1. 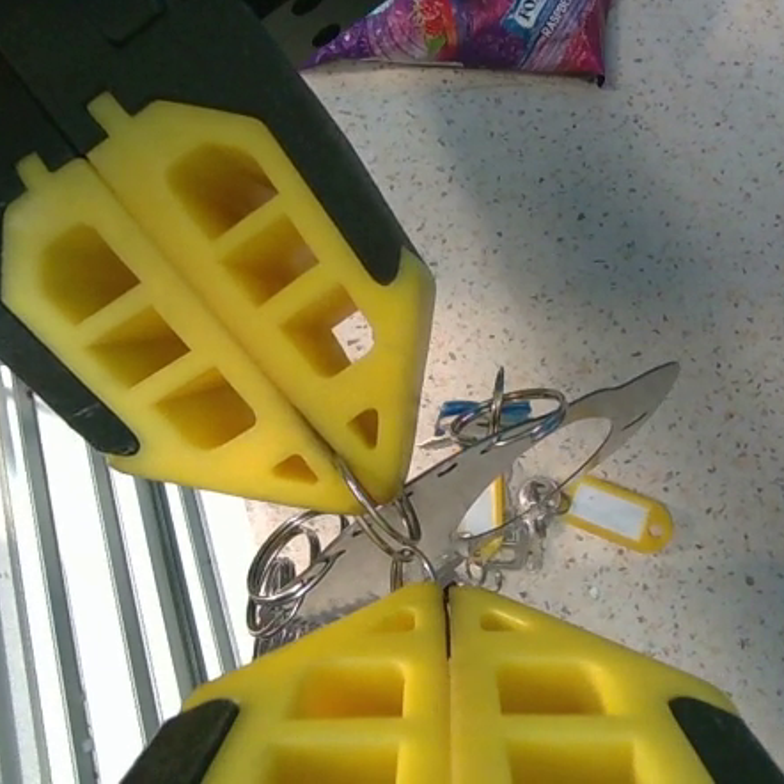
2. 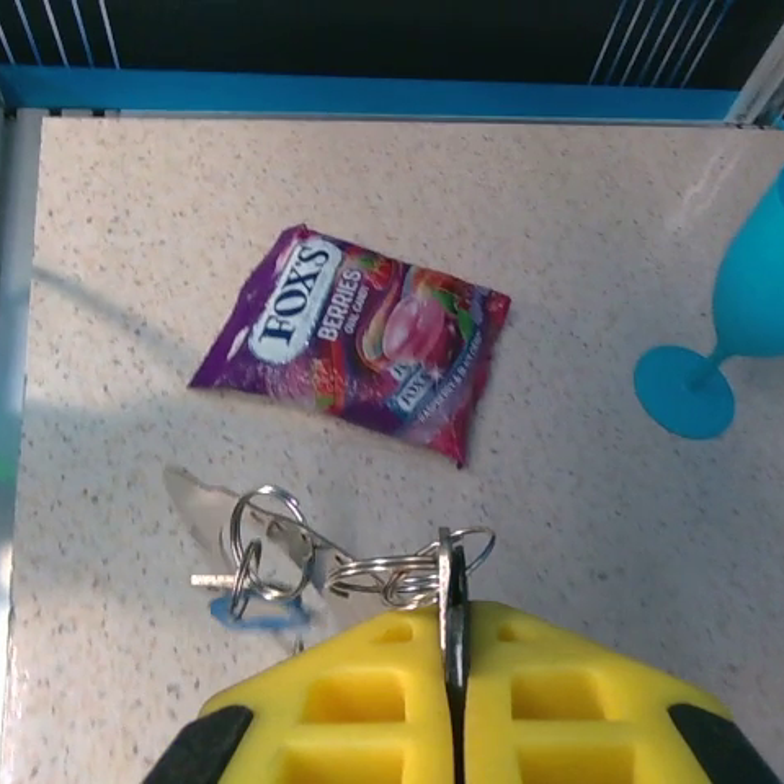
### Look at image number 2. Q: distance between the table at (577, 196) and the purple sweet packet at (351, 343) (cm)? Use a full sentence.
A straight line from the table at (577, 196) to the purple sweet packet at (351, 343) would be 26.5 cm long.

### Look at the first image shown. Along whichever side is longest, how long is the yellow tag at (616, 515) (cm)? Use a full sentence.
Tip to tip, the yellow tag at (616, 515) measures about 4.3 cm.

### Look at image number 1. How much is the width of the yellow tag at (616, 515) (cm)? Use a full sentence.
Edge to edge, the yellow tag at (616, 515) spans 2.3 cm.

